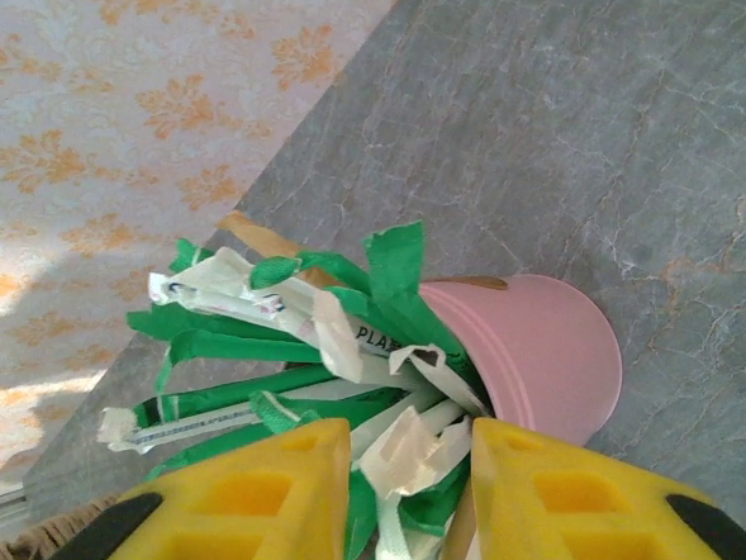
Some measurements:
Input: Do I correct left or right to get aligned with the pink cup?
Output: Right.
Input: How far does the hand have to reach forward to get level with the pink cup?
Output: About 9.0 centimeters.
